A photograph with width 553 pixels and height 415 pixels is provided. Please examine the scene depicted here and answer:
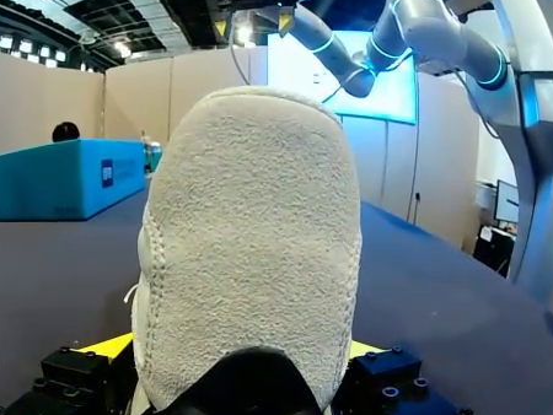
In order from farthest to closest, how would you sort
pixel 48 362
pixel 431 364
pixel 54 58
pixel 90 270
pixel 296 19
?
1. pixel 54 58
2. pixel 296 19
3. pixel 90 270
4. pixel 431 364
5. pixel 48 362

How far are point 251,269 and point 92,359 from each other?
65 mm

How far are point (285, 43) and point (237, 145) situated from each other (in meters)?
1.97

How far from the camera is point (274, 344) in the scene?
69mm

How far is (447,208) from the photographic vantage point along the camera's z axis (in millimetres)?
2287

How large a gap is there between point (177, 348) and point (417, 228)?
52.9 centimetres

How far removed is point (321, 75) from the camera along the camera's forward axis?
1.62 metres

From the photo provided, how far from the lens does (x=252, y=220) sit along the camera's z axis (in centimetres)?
7.6

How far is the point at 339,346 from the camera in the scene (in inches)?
3.03

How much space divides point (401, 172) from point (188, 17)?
4826 mm

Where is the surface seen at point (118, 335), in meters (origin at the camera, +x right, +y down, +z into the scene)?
(-0.097, 0.080, 0.126)

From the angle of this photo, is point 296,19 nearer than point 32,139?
Yes

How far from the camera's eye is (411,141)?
220.3 cm

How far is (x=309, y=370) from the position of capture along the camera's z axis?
7.0 cm

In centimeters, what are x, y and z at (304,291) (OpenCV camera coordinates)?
(0.9, 2.5, 7.5)

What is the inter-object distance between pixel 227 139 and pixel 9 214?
0.55m

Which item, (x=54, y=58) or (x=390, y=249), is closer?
(x=390, y=249)

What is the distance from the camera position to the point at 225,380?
0.181 ft

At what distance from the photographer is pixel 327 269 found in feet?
0.26

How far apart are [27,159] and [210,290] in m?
0.49

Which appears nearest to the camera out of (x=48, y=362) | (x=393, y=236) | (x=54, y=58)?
(x=48, y=362)

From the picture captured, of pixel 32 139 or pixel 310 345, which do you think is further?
pixel 32 139

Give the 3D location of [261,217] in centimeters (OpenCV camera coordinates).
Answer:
(-0.5, 0.3, 7.7)
